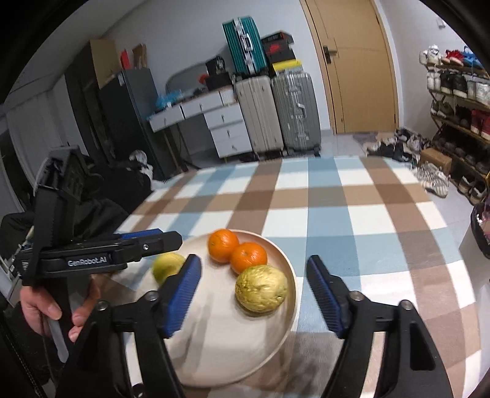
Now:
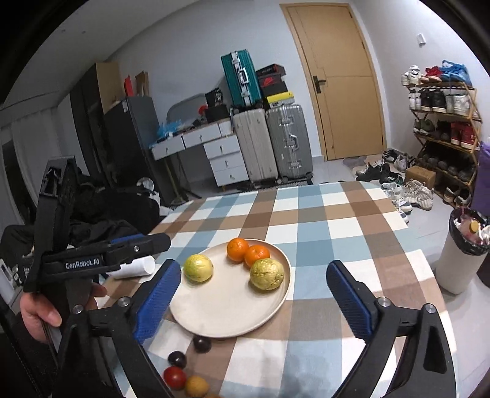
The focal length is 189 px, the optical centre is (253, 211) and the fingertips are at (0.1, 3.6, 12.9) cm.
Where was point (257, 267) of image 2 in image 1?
[247, 279]
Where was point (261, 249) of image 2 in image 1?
[255, 251]
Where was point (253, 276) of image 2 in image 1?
[242, 292]
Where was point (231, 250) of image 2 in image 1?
[213, 247]
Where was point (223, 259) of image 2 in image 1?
[206, 257]
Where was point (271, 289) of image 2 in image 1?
[270, 310]
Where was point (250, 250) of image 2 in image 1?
[239, 251]
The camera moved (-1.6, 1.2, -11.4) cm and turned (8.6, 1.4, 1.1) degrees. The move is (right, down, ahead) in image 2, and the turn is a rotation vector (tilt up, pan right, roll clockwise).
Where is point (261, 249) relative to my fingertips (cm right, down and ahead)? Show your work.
In image 1: (255, 251)
Lens distortion: small
Corrected for the turn = (255, 251) rotated by (-8.6, -1.4, -1.1) degrees = (251, 282)
Parallax in y = 282 − 249 = 33 px
Pixels from centre = 282 − 211 = 71 px
Depth = (focal length × move down − pixels from centre × move ahead) / parallax = (189 × 1.2 − 71 × (-11.4)) / 33 = (226.8 − (-809.4)) / 33 = 1036.2 / 33 = 31.4 cm
Right of the camera ≈ 1.4 cm
Down from the camera ≈ 6.5 cm
Offset = (right, down, depth) − fingertips = (1.4, 6.5, 31.4) − (0.1, 3.6, 12.9) = (1.3, 2.9, 18.5) cm
Would the fingertips close on that exact spot? no
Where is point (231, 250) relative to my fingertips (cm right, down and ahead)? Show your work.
In image 1: (213, 247)
Lens distortion: small
Corrected for the turn = (213, 247) rotated by (-8.6, -1.4, -1.1) degrees = (207, 279)
Parallax in y = 279 − 250 = 29 px
Pixels from centre = 279 − 211 = 68 px
Depth = (focal length × move down − pixels from centre × move ahead) / parallax = (189 × 1.2 − 68 × (-11.4)) / 29 = (226.8 − (-775.2)) / 29 = 1002 / 29 = 34.6 cm
Right of the camera = (x − centre x) × depth / focal length = (231 − 253) × 34.6 / 189 = -4.0 cm
Down from the camera = (y − centre y) × depth / focal length = (250 − 211) × 34.6 / 189 = 7.1 cm
Offset = (right, down, depth) − fingertips = (-4.0, 7.1, 34.6) − (0.1, 3.6, 12.9) = (-4.1, 3.5, 21.7) cm
Would the fingertips close on that exact spot? no
